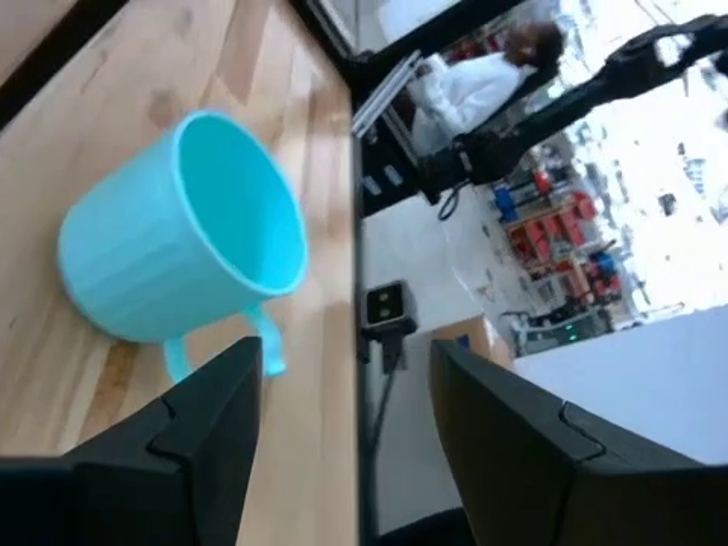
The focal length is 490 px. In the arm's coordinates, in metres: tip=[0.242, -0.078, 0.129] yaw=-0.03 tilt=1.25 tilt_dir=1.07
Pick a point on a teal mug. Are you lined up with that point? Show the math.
Teal mug: pixel (185, 228)
Spot straight below the gripper: (1, 478)
Offset right in the image ≈ -0.005 m, ignoring height (the point only appears right of the landing spot because of the viewpoint)
Offset up in the image ≈ 0.074 m
Image right, in the arm's axes = (cos(yaw), sin(yaw)) = (cos(-0.03), sin(-0.03)) = (1.000, -0.030)
Image up, in the arm's axes = (-sin(yaw), cos(yaw)) = (0.030, 1.000)
Move = offset right × image right + offset up × image up = -0.005 × (1.000, -0.030) + 0.074 × (0.030, 1.000) = (-0.003, 0.074) m
Target = tip + move = (0.242, -0.078) + (-0.003, 0.074) = (0.239, -0.004) m
Distance to move = √((-0.003)² + 0.074²) = 0.074 m
Lined up (within 0.02 m)? 0.074 ≥ 0.02, so no
